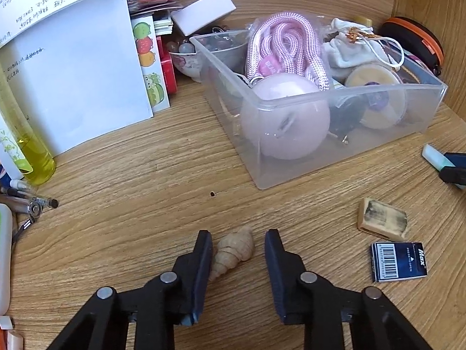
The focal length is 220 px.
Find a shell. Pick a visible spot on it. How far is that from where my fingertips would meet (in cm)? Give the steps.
Where the fingertips would meet: at (239, 239), depth ≈ 13.1 cm
Shell: at (234, 251), depth ≈ 11.5 cm
Ahead = object depth − fingertip depth = 11.5 − 13.1 = -1.6 cm
Right of the fingertips ≈ -0.3 cm
Down from the fingertips ≈ 0.3 cm
Straight-line distance = √(ahead² + right² + down²) = √((-1.6)² + (-0.3)² + 0.3²) = 1.7 cm
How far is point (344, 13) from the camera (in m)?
0.301
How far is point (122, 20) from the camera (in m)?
0.129
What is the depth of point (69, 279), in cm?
10.7
